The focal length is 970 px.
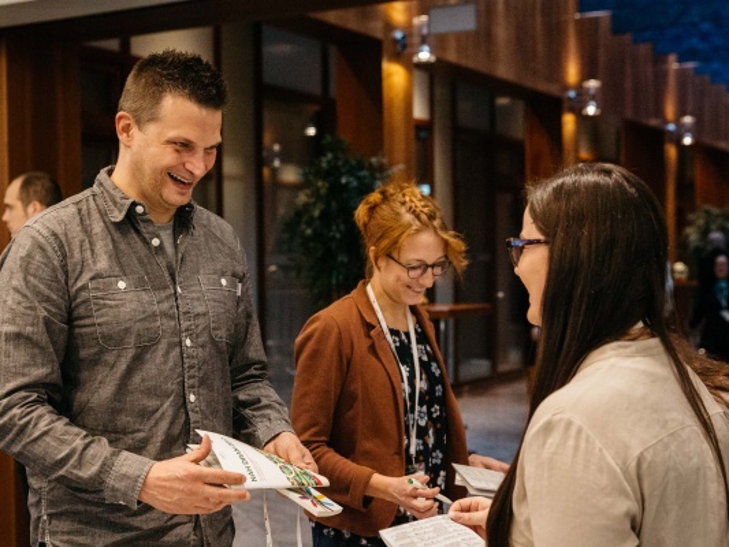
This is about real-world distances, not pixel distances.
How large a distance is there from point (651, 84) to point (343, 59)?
7.08 m

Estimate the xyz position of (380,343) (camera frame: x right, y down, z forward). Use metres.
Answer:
(0.04, 0.19, 2.54)

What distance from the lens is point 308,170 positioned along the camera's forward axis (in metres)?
8.14

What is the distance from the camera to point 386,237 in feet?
8.70

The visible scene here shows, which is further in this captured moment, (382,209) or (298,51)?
(298,51)

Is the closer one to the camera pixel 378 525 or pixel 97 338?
pixel 97 338

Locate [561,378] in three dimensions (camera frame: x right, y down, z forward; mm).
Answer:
(272, 144, 1333)

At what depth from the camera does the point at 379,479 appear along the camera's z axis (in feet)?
7.57

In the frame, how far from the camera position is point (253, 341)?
2.35 metres

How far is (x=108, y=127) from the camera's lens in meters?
6.90

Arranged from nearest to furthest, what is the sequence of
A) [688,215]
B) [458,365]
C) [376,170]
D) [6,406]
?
[6,406], [376,170], [458,365], [688,215]

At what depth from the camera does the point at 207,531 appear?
2100 mm

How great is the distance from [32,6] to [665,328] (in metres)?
3.24

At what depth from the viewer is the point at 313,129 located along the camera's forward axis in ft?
31.9

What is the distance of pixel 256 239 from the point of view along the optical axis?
891 centimetres

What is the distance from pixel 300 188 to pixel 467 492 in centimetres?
704

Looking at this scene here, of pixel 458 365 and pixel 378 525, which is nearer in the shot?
pixel 378 525

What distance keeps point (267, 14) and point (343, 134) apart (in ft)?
16.7

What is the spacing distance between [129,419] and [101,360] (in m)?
0.14

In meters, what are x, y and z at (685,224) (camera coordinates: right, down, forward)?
(5.55, -0.84, 16.67)

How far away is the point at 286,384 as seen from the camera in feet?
30.3

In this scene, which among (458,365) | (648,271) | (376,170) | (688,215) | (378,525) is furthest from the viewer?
(688,215)

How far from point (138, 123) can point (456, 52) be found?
8.38 meters
